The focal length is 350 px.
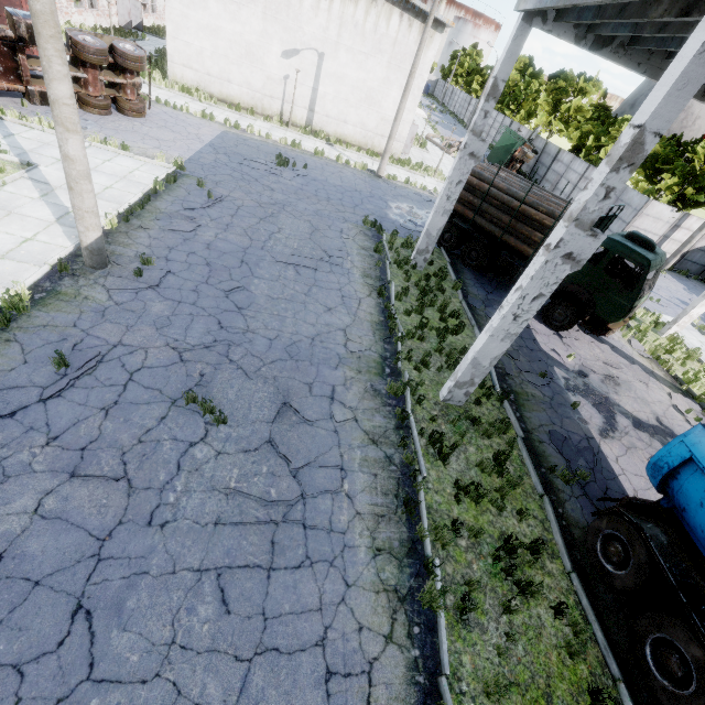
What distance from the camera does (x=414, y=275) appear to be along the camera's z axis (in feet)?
45.4

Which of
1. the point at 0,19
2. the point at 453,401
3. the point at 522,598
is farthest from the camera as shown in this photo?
the point at 0,19

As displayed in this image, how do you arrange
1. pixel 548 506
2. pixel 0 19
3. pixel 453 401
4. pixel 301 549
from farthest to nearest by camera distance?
pixel 0 19
pixel 453 401
pixel 548 506
pixel 301 549

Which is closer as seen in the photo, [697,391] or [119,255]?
[119,255]

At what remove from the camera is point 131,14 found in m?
33.6

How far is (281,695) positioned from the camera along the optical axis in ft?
14.5

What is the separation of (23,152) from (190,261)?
25.5ft

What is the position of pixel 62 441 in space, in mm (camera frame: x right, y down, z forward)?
(-4777, 1459, 5801)

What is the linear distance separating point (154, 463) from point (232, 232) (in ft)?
28.4

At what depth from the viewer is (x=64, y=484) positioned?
5371 millimetres

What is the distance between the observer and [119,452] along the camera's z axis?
590 cm

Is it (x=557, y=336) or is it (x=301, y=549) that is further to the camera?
(x=557, y=336)

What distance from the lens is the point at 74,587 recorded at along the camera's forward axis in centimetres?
458

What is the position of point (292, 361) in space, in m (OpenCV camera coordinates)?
(-1.46, 0.23, 8.59)

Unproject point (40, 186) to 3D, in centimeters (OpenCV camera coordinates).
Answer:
(-956, -507, 1079)

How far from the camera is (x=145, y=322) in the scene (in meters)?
8.15

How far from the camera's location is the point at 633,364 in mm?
13891

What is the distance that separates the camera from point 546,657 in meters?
5.60

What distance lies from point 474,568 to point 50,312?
9.94m

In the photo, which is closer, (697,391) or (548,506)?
(548,506)

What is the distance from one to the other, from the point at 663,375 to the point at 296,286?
48.1 feet

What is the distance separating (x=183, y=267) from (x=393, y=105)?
2181 cm

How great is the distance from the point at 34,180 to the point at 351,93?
66.6 feet
